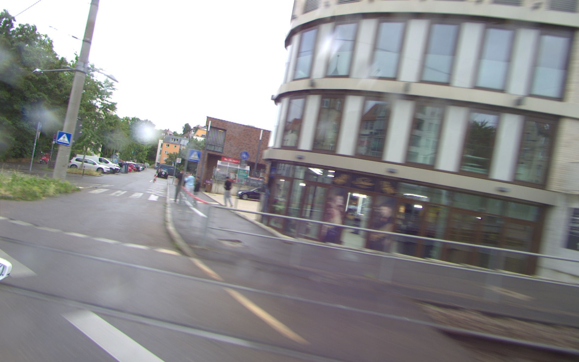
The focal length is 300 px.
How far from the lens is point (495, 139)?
10206 mm

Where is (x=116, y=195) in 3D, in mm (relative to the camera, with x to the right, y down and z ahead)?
(-9634, 355, 16425)

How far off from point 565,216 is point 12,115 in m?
34.6

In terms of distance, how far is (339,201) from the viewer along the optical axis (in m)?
11.4

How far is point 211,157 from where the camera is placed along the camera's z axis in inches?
1618

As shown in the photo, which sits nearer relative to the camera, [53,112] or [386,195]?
[386,195]

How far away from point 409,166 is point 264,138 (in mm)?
32225

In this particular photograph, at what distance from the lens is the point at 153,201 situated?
54.0 ft

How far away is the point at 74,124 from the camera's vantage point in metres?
15.1

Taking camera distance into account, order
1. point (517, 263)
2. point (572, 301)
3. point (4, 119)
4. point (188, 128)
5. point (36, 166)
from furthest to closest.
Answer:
point (36, 166) → point (4, 119) → point (188, 128) → point (517, 263) → point (572, 301)

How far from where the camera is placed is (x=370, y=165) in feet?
35.6

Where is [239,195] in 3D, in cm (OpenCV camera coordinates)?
(-501, 55, 2917)

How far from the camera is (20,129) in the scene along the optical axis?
81.2ft

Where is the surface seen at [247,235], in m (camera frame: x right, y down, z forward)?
(-1.32, 1.34, 9.01)

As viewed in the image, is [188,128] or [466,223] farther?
[188,128]

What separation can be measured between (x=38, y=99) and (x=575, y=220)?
34.8 metres

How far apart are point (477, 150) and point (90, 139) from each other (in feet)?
102

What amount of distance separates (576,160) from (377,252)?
24.6 feet

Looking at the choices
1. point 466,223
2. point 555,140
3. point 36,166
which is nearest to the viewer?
point 555,140

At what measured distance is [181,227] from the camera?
8.57m

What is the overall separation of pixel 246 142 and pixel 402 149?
31807 mm

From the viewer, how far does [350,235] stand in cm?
1327

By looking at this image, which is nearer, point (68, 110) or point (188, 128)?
point (188, 128)
